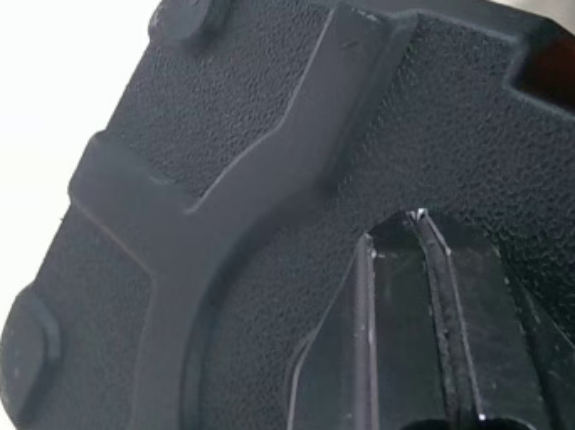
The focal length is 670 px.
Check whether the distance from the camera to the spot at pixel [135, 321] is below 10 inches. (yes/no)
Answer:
yes
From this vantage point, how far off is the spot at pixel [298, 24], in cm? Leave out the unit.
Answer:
11.6
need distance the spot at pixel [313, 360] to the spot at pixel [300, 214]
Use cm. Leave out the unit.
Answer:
4.2
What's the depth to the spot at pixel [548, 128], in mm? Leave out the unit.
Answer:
90
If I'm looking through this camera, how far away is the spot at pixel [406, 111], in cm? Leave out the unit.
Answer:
10.4
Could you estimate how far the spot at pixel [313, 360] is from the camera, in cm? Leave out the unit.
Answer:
6.8
